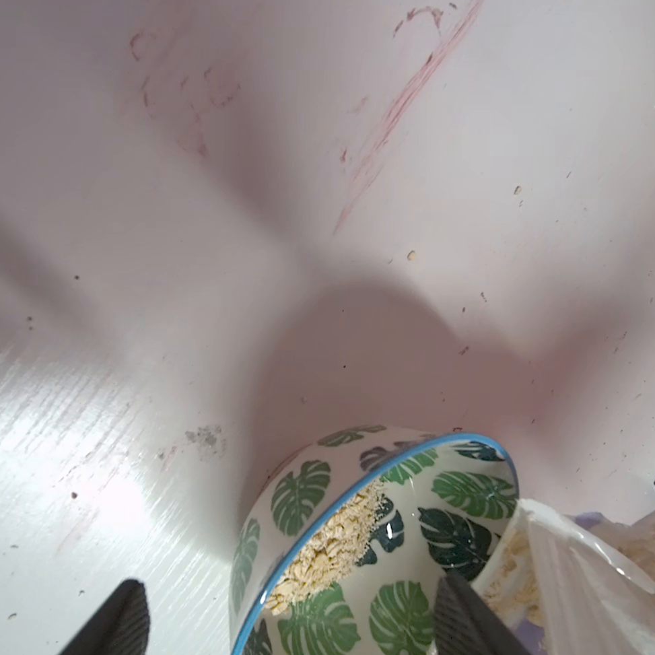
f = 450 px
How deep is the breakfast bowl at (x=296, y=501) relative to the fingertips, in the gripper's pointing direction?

1.4 inches

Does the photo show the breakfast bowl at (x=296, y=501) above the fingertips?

yes

